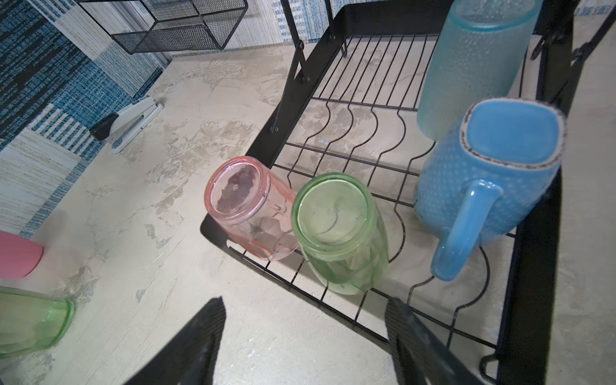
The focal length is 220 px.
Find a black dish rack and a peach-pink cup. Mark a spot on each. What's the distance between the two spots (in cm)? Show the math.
Black dish rack: pixel (534, 266), depth ~ 16.3 cm
Peach-pink cup: pixel (247, 207), depth ~ 18.4 cm
Offset across the image ~ 22.6 cm
Depth offset = 18.4 - 16.3 = 2.1 cm
Straight-line distance = sqrt(offset across the image**2 + depth offset**2) = sqrt(22.6**2 + 2.1**2) = 22.7 cm
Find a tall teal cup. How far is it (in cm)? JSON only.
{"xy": [473, 56], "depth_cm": 17.8}
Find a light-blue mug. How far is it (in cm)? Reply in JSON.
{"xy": [493, 173], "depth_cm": 12.9}
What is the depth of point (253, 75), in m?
0.489
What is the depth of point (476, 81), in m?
0.190
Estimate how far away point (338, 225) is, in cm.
15.7
